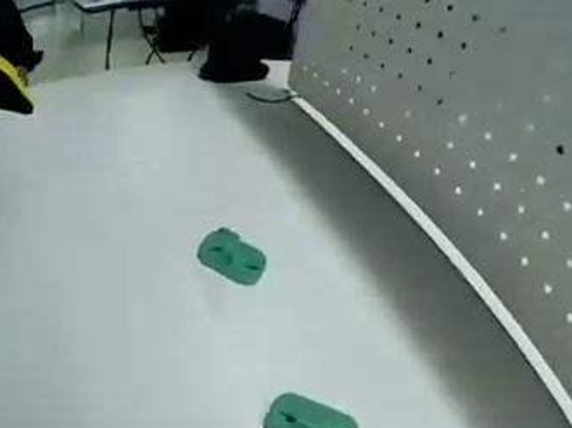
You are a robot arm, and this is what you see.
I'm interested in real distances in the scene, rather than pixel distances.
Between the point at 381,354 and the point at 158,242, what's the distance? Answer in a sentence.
It comes to 15.7 centimetres.
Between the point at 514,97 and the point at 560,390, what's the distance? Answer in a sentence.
It comes to 21.1 centimetres.
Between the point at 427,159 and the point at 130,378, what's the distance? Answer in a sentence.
It comes to 26.7 centimetres.
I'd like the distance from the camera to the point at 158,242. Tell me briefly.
Somewhere near 23.1 centimetres.
